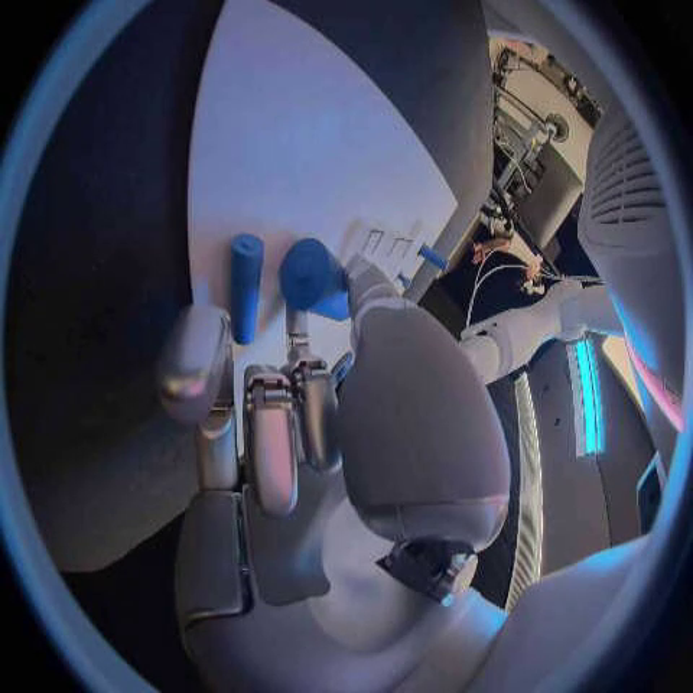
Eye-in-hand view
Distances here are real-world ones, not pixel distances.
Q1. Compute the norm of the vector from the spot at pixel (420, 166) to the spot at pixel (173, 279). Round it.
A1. Roughly 19 cm.

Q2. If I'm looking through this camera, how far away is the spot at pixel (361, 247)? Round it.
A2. 14 cm from the camera.

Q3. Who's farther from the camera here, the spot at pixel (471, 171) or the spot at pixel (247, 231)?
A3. The spot at pixel (471, 171), I'd say.

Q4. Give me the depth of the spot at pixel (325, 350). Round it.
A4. It's 27 cm away.

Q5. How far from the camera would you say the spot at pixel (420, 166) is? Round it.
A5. The camera is 14 cm from the spot at pixel (420, 166).

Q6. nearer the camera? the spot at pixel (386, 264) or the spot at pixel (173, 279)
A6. The spot at pixel (173, 279), it seems.

